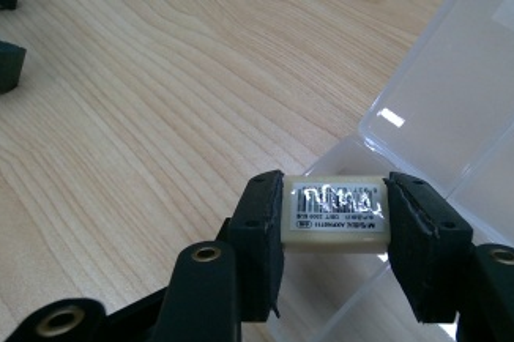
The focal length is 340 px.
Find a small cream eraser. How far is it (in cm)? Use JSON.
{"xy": [333, 205], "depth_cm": 9.8}
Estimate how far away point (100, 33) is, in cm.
18.8
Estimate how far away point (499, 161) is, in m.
0.12
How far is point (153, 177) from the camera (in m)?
0.14
